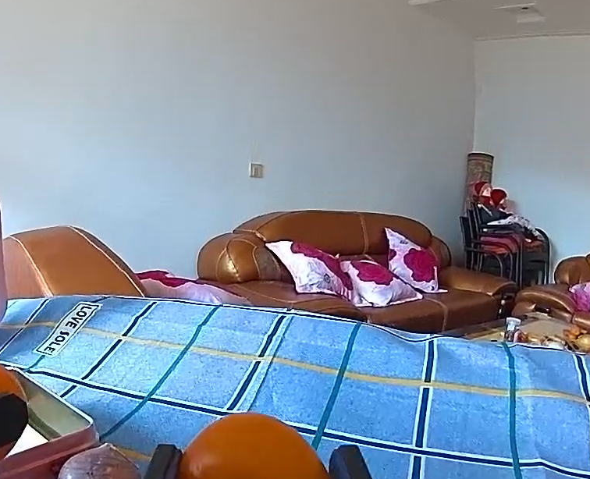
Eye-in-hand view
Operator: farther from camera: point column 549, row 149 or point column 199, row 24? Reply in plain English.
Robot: Looks like point column 549, row 149.
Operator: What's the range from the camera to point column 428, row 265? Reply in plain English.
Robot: It's roughly 3.18 m from the lens.
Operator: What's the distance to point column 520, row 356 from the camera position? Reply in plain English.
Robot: 0.40 m, roughly.
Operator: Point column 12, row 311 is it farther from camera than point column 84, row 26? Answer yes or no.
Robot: No.
